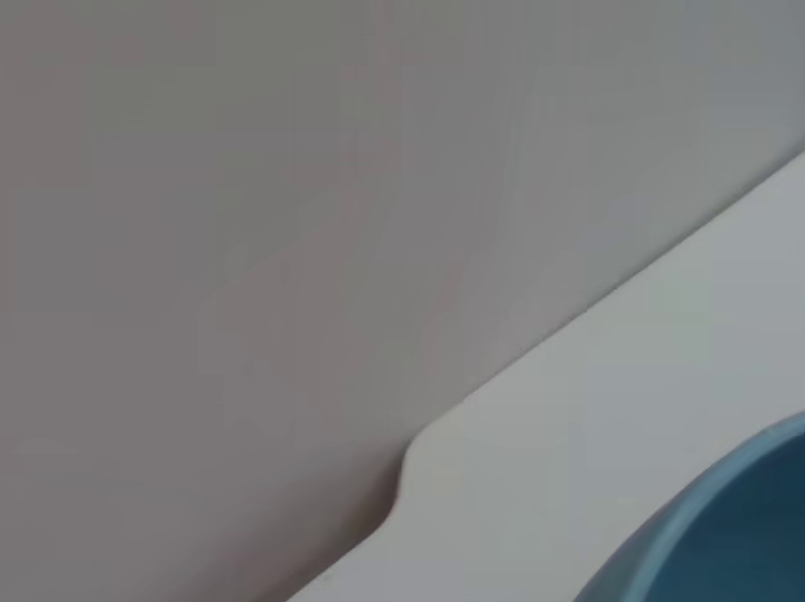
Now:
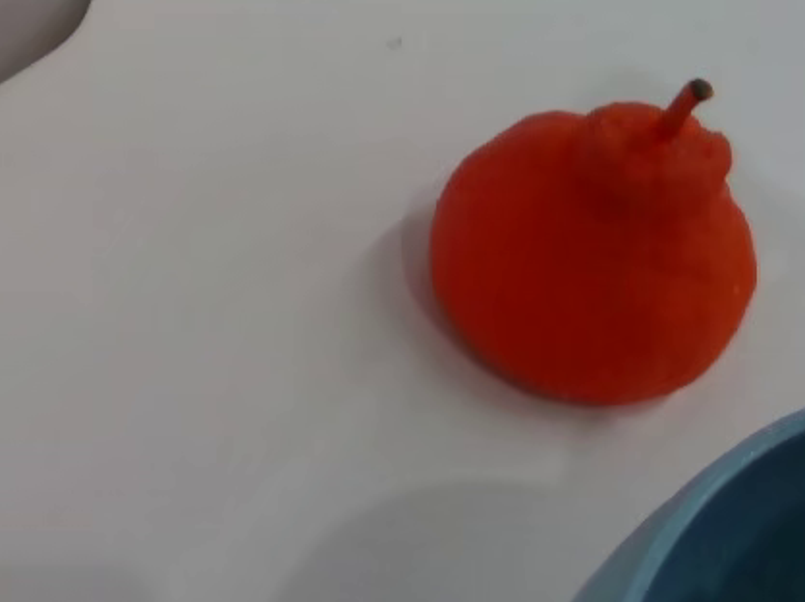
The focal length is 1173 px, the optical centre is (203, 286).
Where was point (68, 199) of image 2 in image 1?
out of view
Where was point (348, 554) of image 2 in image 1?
out of view
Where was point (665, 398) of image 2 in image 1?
out of view
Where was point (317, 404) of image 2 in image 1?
out of view
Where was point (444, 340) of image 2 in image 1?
out of view
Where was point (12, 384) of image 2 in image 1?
out of view
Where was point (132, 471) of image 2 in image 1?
out of view
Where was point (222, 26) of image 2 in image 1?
[524, 503]
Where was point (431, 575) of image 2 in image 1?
out of view
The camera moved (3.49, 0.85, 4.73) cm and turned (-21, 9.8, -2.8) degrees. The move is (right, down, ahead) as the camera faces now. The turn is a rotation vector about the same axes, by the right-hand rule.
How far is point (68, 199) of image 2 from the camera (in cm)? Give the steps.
Match in image 1: out of view, so can't triangulate
Depth by eye ≈ 35.1 cm
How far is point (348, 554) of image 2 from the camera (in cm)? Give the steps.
Match in image 1: out of view, so can't triangulate
Depth by eye ≈ 29.0 cm
